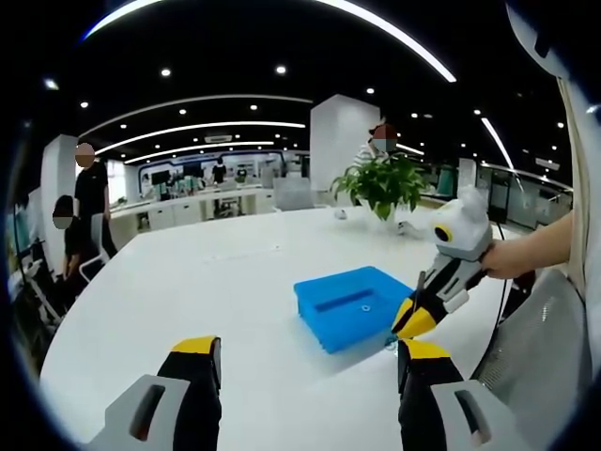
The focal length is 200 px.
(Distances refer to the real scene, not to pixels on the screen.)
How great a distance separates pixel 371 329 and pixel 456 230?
177mm

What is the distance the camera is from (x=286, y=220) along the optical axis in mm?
982

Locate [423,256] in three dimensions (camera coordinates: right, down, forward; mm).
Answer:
(347, 40, 551)

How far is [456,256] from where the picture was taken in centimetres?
20.5

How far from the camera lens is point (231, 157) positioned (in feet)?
14.438

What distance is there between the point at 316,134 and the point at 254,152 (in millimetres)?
2021

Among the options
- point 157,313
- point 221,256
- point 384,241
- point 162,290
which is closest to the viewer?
point 157,313

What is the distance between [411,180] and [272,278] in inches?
24.64

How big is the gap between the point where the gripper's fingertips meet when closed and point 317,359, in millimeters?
150

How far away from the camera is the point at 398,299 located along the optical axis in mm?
315

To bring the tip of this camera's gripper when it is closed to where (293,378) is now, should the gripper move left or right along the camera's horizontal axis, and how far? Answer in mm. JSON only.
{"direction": "left", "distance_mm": 27}

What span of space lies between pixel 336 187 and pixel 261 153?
4507 mm

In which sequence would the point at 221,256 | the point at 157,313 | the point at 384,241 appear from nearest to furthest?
the point at 157,313 < the point at 221,256 < the point at 384,241

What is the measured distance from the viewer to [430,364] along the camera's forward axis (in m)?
0.067

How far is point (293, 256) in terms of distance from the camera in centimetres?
55.5

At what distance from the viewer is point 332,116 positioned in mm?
2771

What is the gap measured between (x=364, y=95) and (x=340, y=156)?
131.3cm

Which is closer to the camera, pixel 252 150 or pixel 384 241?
pixel 384 241

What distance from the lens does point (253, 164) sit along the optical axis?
460.4 centimetres

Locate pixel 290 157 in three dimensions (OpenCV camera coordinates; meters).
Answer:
(-0.568, -2.236, 4.761)

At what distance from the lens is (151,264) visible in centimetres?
47.1

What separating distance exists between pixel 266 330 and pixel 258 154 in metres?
5.081

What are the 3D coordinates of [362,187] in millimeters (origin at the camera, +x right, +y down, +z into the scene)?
(194, -223, 745)

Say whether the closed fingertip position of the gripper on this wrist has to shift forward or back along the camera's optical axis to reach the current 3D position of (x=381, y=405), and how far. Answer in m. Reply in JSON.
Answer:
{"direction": "forward", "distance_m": 0.042}

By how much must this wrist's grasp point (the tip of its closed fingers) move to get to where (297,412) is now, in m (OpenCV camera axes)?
(-0.020, 0.122, 0.040)

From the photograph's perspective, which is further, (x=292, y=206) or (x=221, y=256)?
(x=292, y=206)
